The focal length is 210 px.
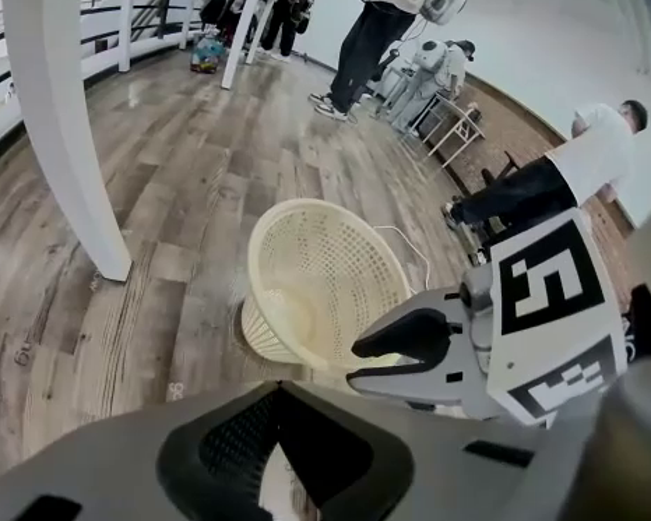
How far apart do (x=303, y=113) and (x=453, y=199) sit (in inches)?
69.79

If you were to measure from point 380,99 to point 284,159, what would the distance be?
4.503m

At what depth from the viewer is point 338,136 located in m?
1.353

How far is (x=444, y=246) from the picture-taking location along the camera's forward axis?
1293 mm

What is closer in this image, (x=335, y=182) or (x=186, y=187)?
(x=186, y=187)

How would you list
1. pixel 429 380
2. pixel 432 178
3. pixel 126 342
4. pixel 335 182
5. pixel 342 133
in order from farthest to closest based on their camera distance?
1. pixel 432 178
2. pixel 342 133
3. pixel 335 182
4. pixel 126 342
5. pixel 429 380

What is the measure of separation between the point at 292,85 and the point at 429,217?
166.0 cm

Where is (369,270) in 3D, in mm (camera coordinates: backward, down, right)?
(-384, 17, 80)

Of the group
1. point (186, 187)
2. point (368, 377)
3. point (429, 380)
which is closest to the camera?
point (429, 380)

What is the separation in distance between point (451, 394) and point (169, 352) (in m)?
0.436

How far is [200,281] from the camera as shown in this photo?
0.413 meters

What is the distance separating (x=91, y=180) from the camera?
0.156m

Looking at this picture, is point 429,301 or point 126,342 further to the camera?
point 126,342

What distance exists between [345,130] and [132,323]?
174.1 centimetres

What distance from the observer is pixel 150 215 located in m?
0.415

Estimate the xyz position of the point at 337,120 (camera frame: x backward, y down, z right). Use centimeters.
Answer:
(-156.4, -111.7, 13.4)

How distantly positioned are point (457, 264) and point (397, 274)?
1.154 m

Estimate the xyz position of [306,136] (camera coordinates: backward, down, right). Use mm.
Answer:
(-1101, -698, -81)

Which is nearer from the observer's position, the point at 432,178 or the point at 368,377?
the point at 368,377

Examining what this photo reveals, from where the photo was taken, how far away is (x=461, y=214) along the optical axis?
5.160ft

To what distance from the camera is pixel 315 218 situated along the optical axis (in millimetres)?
351

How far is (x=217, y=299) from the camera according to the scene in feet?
1.361

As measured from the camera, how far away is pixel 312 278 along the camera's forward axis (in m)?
0.397
